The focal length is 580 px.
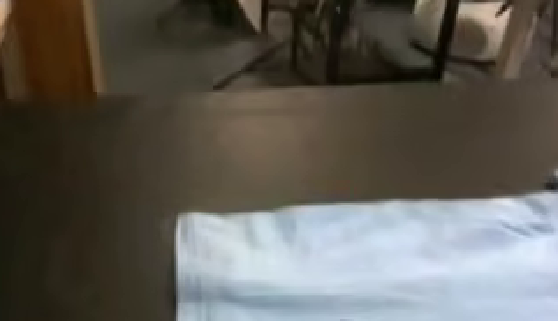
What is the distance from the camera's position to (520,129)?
588mm

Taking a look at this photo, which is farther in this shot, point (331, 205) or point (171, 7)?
point (171, 7)

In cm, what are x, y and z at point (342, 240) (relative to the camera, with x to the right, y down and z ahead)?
(4.4, 5.7, 41.3)

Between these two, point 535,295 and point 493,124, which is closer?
point 535,295

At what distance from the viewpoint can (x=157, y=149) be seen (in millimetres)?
508

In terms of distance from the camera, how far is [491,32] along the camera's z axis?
111.40 inches

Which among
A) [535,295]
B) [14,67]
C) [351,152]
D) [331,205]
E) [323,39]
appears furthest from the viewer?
[323,39]

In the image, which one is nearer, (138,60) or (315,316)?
(315,316)

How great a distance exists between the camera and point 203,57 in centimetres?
290.1

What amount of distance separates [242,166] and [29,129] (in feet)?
0.674

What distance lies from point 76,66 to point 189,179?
0.659 metres

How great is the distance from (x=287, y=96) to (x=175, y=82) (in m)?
2.084

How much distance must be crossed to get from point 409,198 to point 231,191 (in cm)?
14.0

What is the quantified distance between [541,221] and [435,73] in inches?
89.43

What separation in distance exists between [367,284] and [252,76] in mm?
2349

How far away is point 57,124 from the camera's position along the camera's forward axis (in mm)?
535

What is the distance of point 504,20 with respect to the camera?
2825 mm

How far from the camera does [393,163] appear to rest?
1.689 ft

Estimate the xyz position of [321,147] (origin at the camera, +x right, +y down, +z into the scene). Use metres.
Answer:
(0.036, -0.011, 0.531)

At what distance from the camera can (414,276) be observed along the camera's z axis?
0.386m

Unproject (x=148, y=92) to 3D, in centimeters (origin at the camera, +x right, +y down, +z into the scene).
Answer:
(-57.3, -29.3, 252.1)

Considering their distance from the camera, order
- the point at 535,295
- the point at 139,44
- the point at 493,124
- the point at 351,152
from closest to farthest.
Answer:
1. the point at 535,295
2. the point at 351,152
3. the point at 493,124
4. the point at 139,44

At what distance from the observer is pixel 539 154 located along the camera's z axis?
21.46 inches
